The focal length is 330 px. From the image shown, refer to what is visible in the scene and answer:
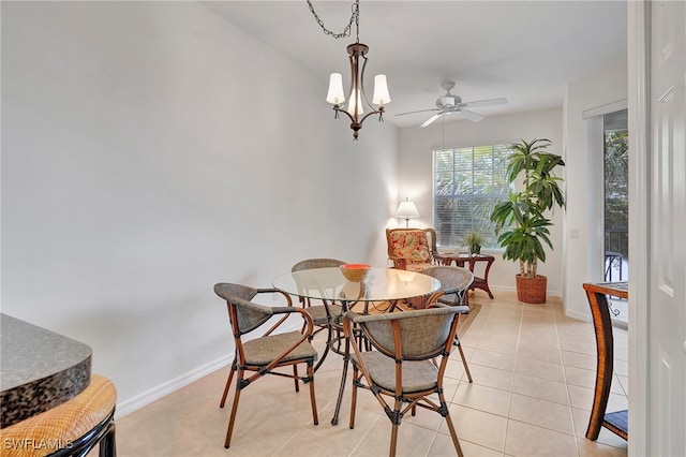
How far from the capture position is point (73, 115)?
1801 millimetres

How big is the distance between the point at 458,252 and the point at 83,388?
4852mm

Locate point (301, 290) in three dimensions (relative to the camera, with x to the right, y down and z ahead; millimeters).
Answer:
(-263, 393, 2127)

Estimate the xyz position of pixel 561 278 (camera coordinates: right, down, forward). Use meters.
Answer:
(3.20, 0.73, 4.89)

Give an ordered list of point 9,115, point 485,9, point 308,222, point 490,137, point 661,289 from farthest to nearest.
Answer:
point 490,137, point 308,222, point 485,9, point 9,115, point 661,289

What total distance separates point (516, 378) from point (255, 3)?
11.0ft

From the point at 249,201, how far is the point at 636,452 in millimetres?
2718

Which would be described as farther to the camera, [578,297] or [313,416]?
[578,297]

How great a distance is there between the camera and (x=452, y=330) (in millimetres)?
1629

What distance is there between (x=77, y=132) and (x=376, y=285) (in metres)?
1.95

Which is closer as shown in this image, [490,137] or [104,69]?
[104,69]

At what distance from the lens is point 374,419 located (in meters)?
1.99

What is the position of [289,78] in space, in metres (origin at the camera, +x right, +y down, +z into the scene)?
(-0.52, -1.47, 3.29)

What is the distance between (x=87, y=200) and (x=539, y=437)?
2.81 meters

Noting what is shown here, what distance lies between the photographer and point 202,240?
250 centimetres

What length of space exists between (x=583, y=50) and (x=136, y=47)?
3736 mm

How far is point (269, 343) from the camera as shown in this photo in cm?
204

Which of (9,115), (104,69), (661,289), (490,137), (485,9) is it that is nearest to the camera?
(661,289)

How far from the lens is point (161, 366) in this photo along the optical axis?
2244 mm

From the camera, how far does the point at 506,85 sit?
3984mm

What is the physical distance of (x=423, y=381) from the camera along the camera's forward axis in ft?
5.23

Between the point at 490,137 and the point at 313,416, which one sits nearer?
the point at 313,416

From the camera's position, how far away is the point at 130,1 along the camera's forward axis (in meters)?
2.03
